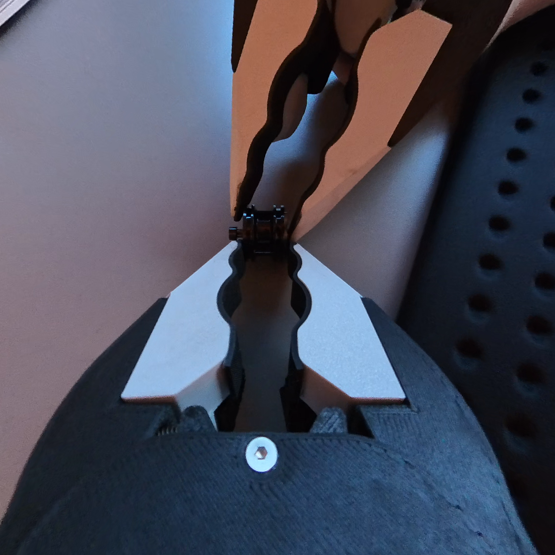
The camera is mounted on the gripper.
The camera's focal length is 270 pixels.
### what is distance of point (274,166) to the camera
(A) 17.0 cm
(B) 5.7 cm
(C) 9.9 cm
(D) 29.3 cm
A

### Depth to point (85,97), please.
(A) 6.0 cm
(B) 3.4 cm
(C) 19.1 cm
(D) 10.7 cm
C

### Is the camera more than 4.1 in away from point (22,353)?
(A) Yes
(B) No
A

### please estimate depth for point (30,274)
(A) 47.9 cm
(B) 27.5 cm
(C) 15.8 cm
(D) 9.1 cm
C

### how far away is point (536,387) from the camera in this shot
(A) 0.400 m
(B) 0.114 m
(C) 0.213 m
B

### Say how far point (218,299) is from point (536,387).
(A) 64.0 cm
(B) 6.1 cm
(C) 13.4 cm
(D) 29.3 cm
C

